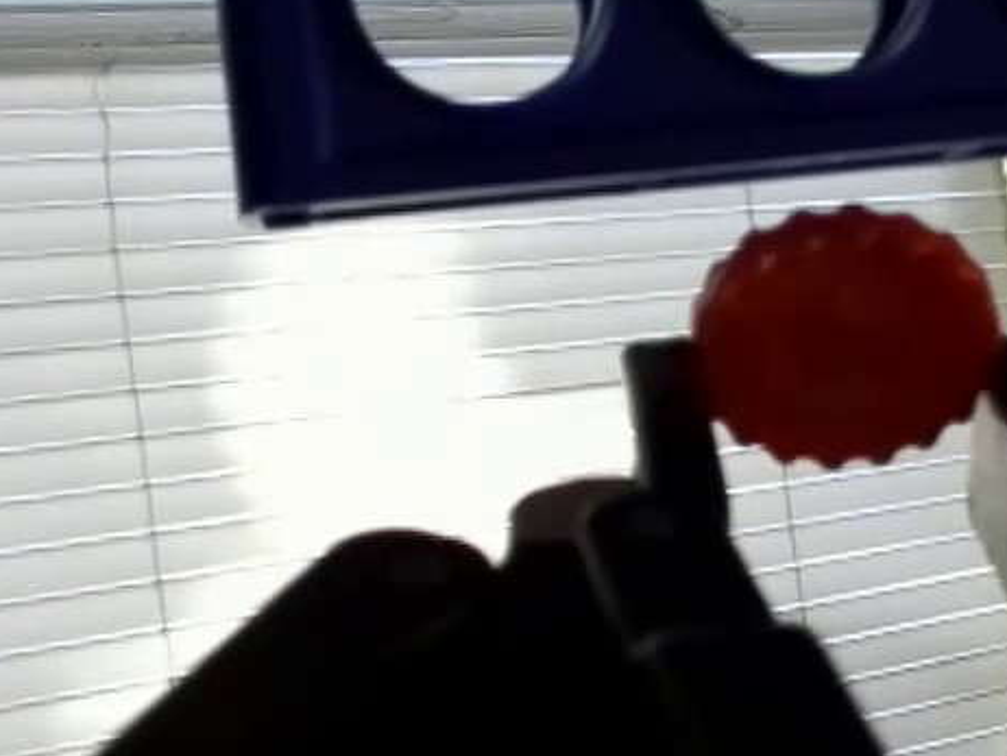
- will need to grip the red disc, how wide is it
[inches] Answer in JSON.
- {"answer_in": 1.2}
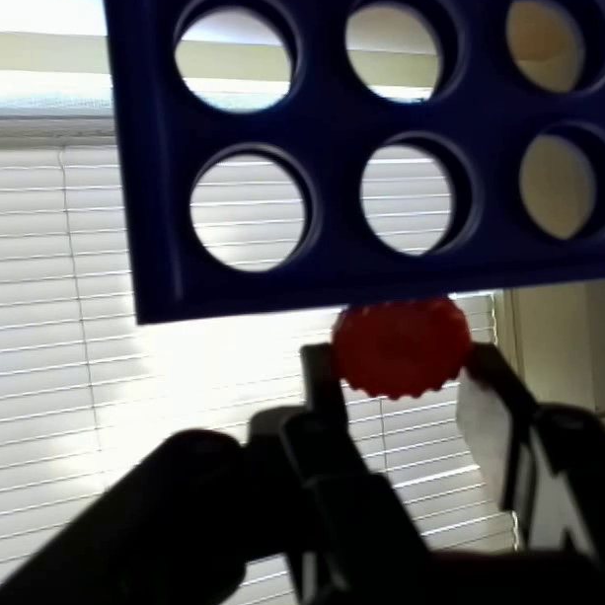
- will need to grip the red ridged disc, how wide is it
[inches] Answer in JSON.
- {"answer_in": 0.8}
